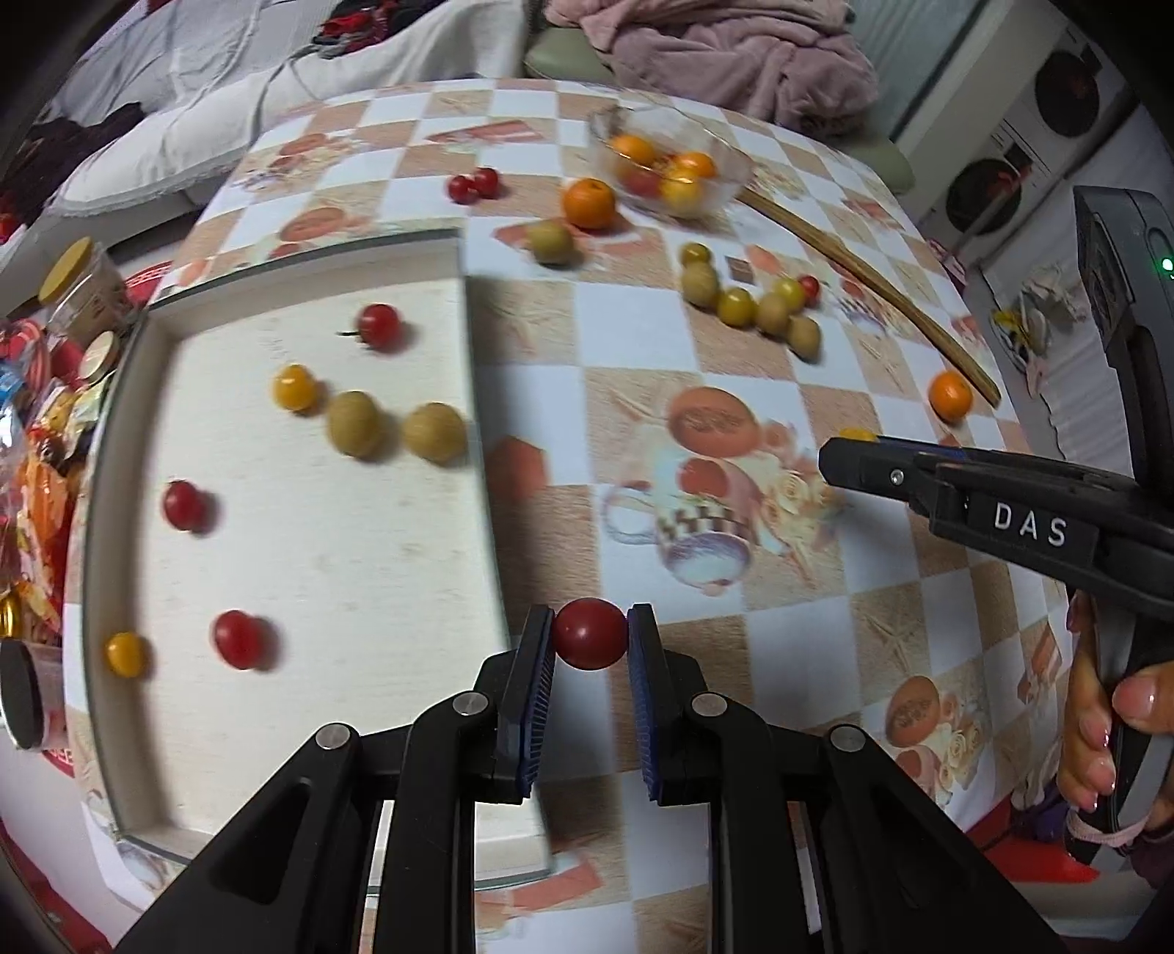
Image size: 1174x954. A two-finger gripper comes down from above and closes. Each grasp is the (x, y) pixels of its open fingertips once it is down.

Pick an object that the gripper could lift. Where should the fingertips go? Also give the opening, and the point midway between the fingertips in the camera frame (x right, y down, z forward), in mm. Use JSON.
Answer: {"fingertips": [[266, 426], [335, 372]], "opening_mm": 43, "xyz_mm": [-138, -49, 180]}

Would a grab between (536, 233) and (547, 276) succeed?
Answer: Yes

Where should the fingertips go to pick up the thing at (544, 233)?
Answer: [[519, 238], [558, 274]]

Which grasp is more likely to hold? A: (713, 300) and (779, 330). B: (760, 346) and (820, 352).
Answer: B

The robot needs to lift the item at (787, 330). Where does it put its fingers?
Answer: [[734, 347], [755, 287]]

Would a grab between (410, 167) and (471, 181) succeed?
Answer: No

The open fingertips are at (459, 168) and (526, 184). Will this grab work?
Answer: No

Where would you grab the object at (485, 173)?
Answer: [[428, 198], [517, 185]]

